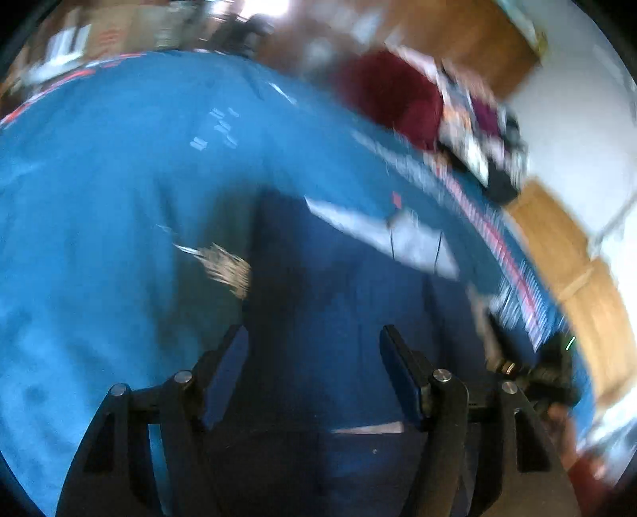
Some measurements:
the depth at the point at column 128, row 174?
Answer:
5.8 in, roughly.
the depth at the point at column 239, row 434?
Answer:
4.5 in, roughly.
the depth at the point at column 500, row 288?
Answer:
19.8 in, roughly.
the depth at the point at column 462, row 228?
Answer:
23.6 in, roughly.
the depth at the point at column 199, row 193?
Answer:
7.3 in, roughly.
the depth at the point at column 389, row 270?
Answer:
11.3 in, roughly.
